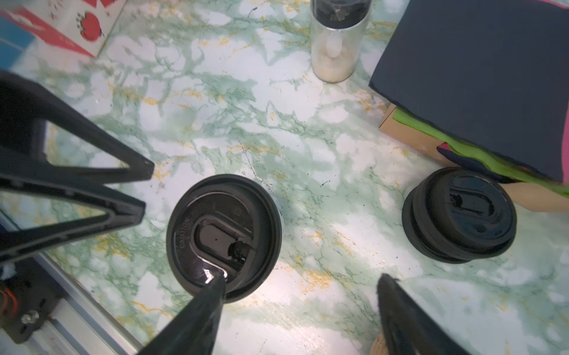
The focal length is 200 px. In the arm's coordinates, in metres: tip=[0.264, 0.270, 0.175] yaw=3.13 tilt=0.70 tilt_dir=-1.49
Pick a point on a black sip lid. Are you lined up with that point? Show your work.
Black sip lid: at (224, 235)
Going straight down, the gripper lands at: (308, 245)
Gap right in the image ≈ -0.054 m
Gap up in the image ≈ 0.018 m
Image right, in the arm's axes = (cos(yaw), sin(yaw)) = (cos(3.13), sin(3.13)) = (-1.000, 0.012)
Image up, in the arm's axes = (-sin(yaw), cos(yaw)) = (-0.012, -1.000)
Move = gap right × image right + gap up × image up = -0.054 × (-1.000, 0.012) + 0.018 × (-0.012, -1.000) = (0.054, -0.019) m
Target = tip + move = (0.264, 0.270) + (0.054, -0.019) = (0.318, 0.251) m
Length of the move = √(0.054² + (-0.019)²) = 0.057 m
Lined up (within 0.02 m)? 0.057 ≥ 0.02, so no
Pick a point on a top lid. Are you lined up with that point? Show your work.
Top lid: at (338, 14)
Going straight down, the gripper lands at: (308, 245)
Gap right in the image ≈ 0.036 m
Gap up in the image ≈ 0.206 m
Image right, in the arm's axes = (cos(yaw), sin(yaw)) = (cos(3.13), sin(3.13)) = (-1.000, 0.012)
Image up, in the arm's axes = (-sin(yaw), cos(yaw)) = (-0.012, -1.000)
Move = gap right × image right + gap up × image up = 0.036 × (-1.000, 0.012) + 0.206 × (-0.012, -1.000) = (-0.038, -0.206) m
Target = tip + move = (0.264, 0.270) + (-0.038, -0.206) = (0.226, 0.064) m
Length of the move = √((-0.038)² + (-0.206)²) = 0.209 m
Lined up (within 0.02 m)? 0.209 ≥ 0.02, so no
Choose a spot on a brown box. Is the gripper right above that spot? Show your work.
Brown box: at (425, 144)
Going straight down, the gripper lands at: (308, 245)
Gap right in the image ≈ 0.141 m
Gap up in the image ≈ 0.110 m
Image right, in the arm's axes = (cos(yaw), sin(yaw)) = (cos(3.13), sin(3.13)) = (-1.000, 0.012)
Image up, in the arm's axes = (-sin(yaw), cos(yaw)) = (-0.012, -1.000)
Move = gap right × image right + gap up × image up = 0.141 × (-1.000, 0.012) + 0.110 × (-0.012, -1.000) = (-0.142, -0.108) m
Target = tip + move = (0.264, 0.270) + (-0.142, -0.108) = (0.122, 0.162) m
Length of the move = √((-0.142)² + (-0.108)²) = 0.178 m
Lined up (within 0.02 m)? 0.178 ≥ 0.02, so no
